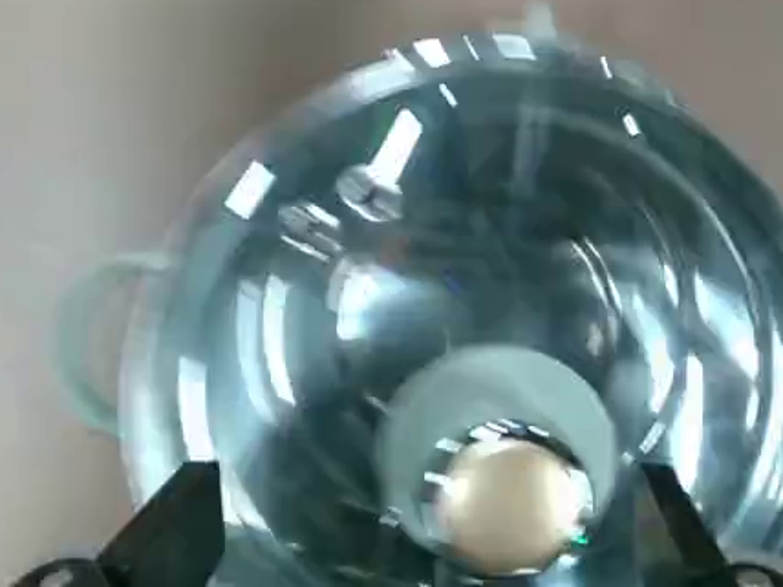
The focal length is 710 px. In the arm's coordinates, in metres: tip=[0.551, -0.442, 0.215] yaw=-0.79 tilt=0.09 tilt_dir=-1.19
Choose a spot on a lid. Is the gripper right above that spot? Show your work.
Lid: pixel (487, 286)
Where the gripper would land: (432, 420)
Offset right in the picture ≈ 0.023 m
Offset up in the picture ≈ 0.014 m
Picture right, in the arm's axes = (cos(yaw), sin(yaw)) = (cos(-0.79), sin(-0.79)) = (0.704, -0.710)
Picture up, in the arm's axes = (-sin(yaw), cos(yaw)) = (0.710, 0.704)
Move = offset right × picture right + offset up × picture up = 0.023 × (0.704, -0.710) + 0.014 × (0.710, 0.704) = (0.026, -0.006) m
Goal = tip + move = (0.551, -0.442) + (0.026, -0.006) = (0.577, -0.448) m
Length of the move = √(0.026² + (-0.006)²) = 0.027 m
Lined up (within 0.02 m)? 0.027 ≥ 0.02, so no
